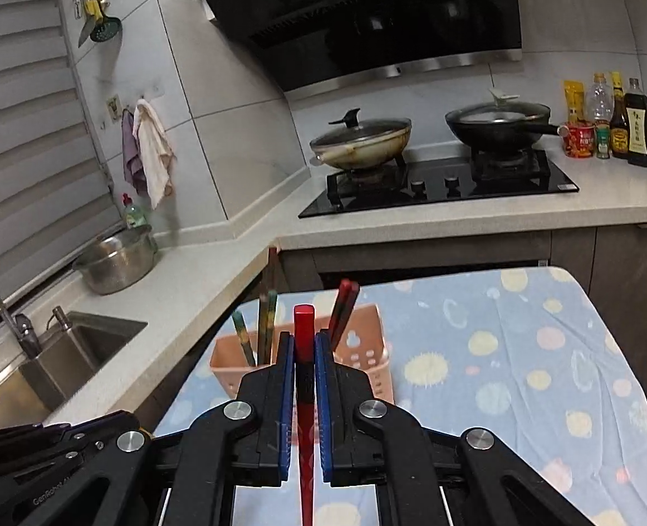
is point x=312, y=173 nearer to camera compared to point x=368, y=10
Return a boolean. False
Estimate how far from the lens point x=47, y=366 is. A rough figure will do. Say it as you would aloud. Twenty-six inches.
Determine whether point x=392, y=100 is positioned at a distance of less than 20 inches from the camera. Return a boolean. False
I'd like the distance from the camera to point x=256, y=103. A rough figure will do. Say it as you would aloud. Forty-two inches.
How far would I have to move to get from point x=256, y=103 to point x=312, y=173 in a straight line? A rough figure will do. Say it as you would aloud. Sixteen inches.
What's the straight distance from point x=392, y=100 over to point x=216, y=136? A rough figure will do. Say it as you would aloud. Twenty-six inches.
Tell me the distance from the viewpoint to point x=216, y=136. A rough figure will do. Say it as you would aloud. Thirty-five inches.
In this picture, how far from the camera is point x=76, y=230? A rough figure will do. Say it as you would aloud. Thirty-six inches.
